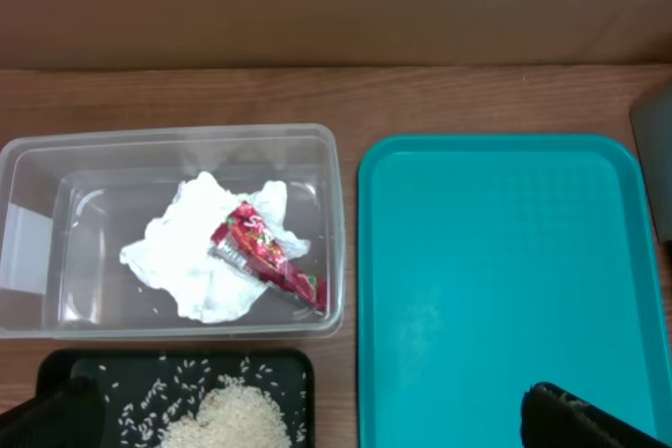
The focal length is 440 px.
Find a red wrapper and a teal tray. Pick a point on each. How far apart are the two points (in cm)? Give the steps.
Red wrapper: pixel (246, 248), depth ≈ 43.0 cm
Teal tray: pixel (510, 299), depth ≈ 45.9 cm
Offset in the image plane ≈ 27.6 cm
Depth offset = 45.9 − 43.0 = 2.9 cm
Straight-line distance = √(offset in the image plane² + depth offset²) = √(27.6² + 2.9²) = 27.8 cm
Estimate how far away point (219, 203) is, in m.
0.468
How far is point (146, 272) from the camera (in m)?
0.456
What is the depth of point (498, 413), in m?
0.434
